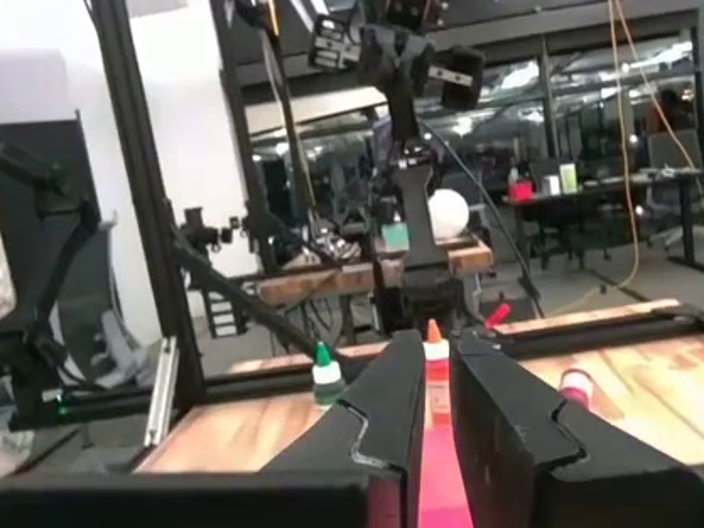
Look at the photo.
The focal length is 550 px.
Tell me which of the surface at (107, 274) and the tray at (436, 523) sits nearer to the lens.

That would be the tray at (436, 523).

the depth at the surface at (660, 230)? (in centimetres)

475.2 cm.

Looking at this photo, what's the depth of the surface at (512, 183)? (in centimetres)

It's about 465.2 cm away.

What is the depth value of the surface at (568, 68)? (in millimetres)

Somewhere near 4683 mm.

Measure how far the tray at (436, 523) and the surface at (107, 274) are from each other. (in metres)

2.242 m

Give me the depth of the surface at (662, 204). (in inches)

Depth: 185.8 in.

